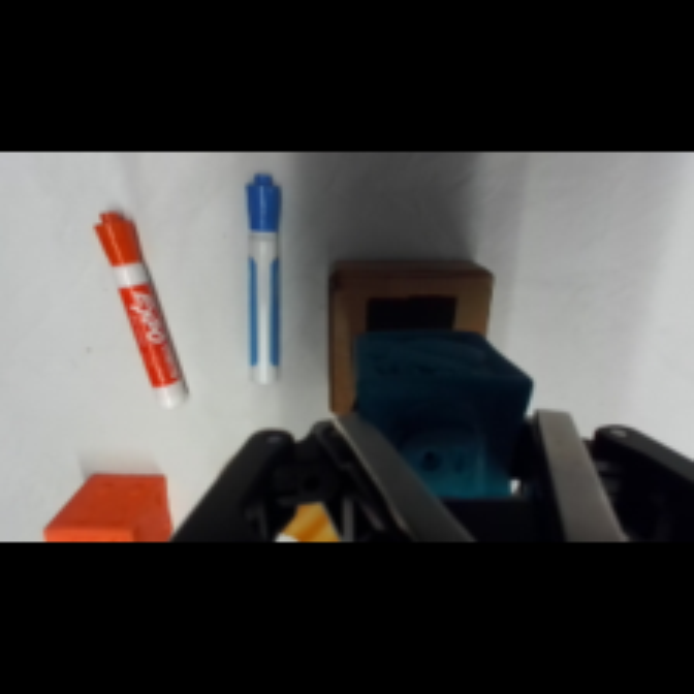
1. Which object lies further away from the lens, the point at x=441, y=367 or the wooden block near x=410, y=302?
the wooden block near x=410, y=302
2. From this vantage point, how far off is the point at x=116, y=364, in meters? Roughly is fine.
0.25 meters
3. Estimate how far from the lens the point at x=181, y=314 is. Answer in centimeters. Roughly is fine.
24 centimeters
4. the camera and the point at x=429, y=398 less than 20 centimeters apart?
yep
